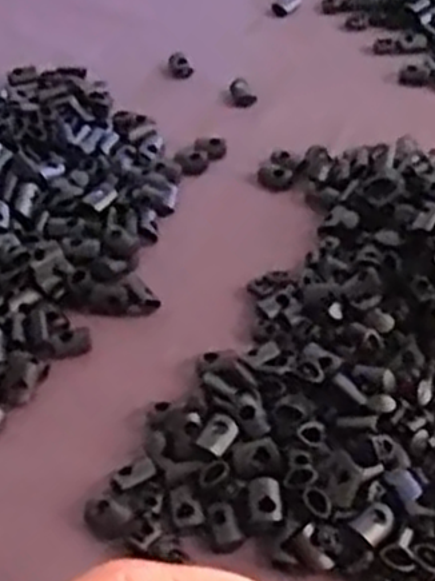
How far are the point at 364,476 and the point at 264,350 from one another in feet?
0.293

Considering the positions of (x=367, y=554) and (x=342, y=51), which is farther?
(x=342, y=51)

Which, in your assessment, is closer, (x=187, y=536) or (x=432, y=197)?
(x=187, y=536)

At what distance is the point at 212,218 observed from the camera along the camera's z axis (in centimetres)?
55.5

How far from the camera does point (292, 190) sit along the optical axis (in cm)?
57.7

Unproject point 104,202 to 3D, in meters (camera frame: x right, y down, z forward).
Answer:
(-0.064, -0.050, 0.553)

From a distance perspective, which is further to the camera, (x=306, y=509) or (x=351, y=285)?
(x=351, y=285)

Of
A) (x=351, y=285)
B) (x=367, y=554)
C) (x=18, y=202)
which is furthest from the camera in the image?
(x=18, y=202)

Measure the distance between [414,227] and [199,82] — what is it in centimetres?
21.9

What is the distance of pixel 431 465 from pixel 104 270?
20.0cm

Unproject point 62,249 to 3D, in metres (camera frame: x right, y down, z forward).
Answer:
(-0.084, -0.022, 0.523)

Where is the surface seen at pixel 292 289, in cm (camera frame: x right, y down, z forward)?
(4.0, -0.1, 50.9)

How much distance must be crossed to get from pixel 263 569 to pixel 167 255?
0.626 ft

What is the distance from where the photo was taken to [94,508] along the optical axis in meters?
0.429

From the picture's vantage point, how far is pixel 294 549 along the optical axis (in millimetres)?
407

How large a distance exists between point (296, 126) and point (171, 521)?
296 mm

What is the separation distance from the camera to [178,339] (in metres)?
0.497

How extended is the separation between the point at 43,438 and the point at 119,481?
1.82 inches

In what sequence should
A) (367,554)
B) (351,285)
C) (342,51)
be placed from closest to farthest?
(367,554) < (351,285) < (342,51)

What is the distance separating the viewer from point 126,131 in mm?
600

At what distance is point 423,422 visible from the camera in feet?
1.444

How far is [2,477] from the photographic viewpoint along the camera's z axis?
443mm

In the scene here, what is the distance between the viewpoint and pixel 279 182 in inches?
22.88
